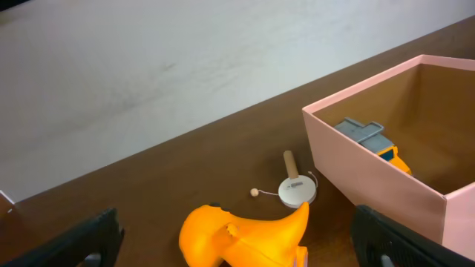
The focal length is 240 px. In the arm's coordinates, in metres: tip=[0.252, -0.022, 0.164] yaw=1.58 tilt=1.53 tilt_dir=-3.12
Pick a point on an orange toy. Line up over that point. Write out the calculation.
Orange toy: at (245, 230)
Going straight down, the gripper lands: below the picture
Error right in the picture ≈ -0.030 m
Error up in the picture ≈ 0.091 m
Picture right, in the arm's axes = (cos(yaw), sin(yaw)) = (cos(1.58), sin(1.58)) = (-0.009, 1.000)
Picture up, in the arm's axes = (-sin(yaw), cos(yaw)) = (-1.000, -0.009)
Move = error right × picture right + error up × picture up = -0.030 × (-0.009, 1.000) + 0.091 × (-1.000, -0.009) = (-0.091, -0.031) m
New position = tip + move = (0.252, -0.022) + (-0.091, -0.031) = (0.161, -0.053) m
Distance to move = √((-0.091)² + (-0.031)²) = 0.096 m
Lined up to begin with (within 0.02 m)? 0.096 ≥ 0.02, so no
